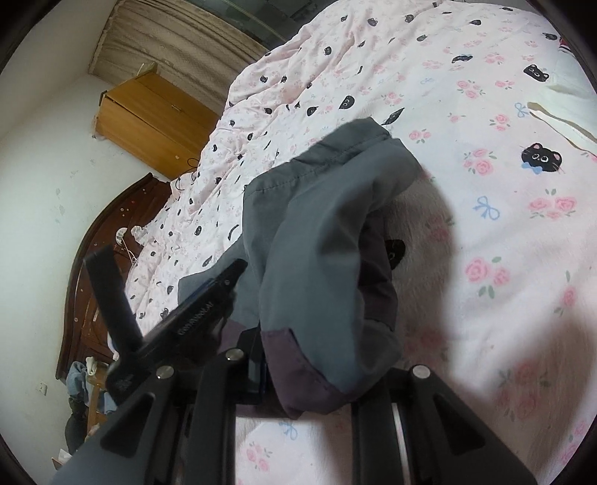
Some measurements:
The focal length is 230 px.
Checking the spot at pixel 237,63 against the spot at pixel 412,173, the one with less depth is the spot at pixel 412,173.
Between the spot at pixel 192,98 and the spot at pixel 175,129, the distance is 21.5 inches.
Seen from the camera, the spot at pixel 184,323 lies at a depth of 5.5 inches.
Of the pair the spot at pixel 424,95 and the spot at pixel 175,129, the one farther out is the spot at pixel 175,129.
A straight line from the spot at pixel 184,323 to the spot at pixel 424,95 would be 11.8 inches long.
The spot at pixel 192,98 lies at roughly 66.7 inches from the camera.
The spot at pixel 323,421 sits 3.9 inches from the camera.
